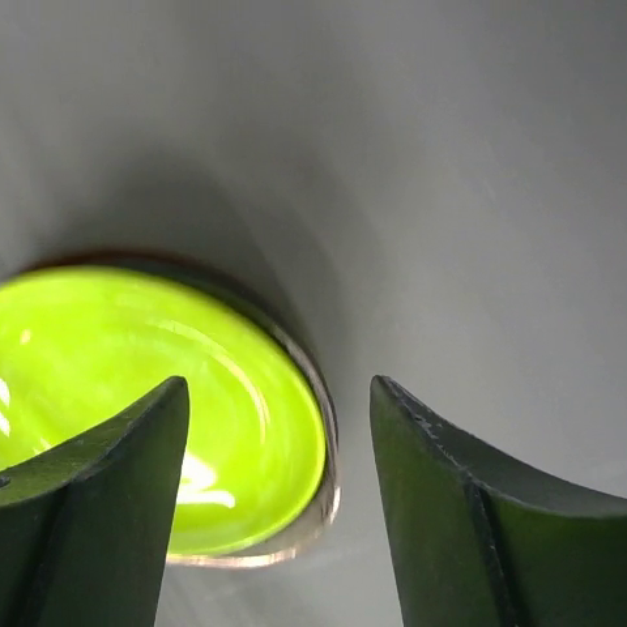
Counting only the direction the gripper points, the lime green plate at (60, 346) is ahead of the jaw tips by 0.043 m.
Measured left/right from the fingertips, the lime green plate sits 0.089 m left.
